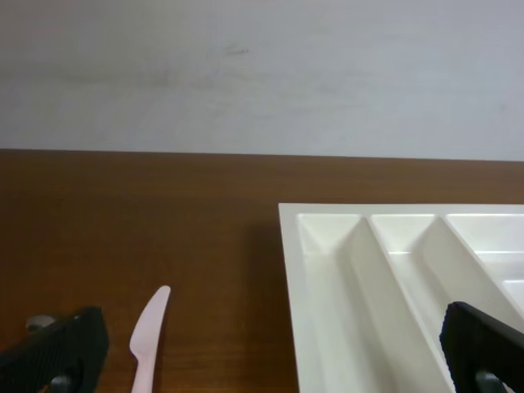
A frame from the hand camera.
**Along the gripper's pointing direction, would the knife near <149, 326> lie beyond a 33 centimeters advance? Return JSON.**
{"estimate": false}

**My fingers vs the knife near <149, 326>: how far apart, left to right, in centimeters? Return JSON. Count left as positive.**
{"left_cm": 10.5}

